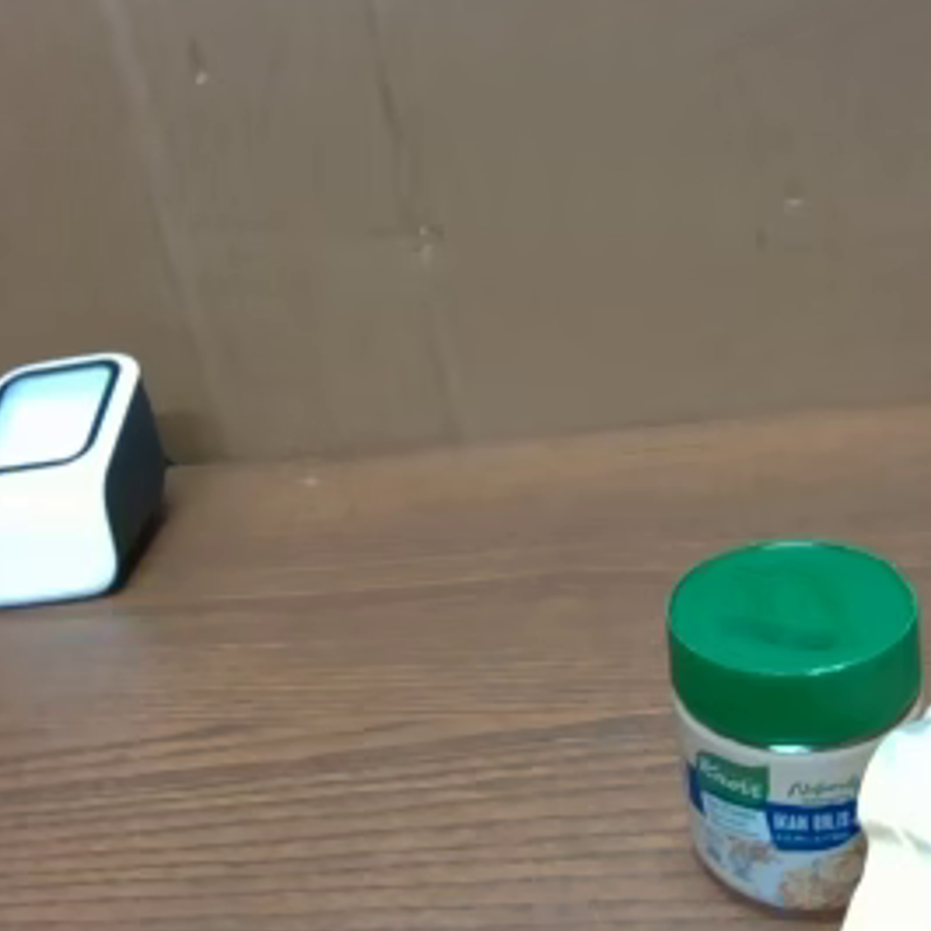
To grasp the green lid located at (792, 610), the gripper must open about 6.2 centimetres.
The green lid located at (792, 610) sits 30.3 centimetres from the camera.
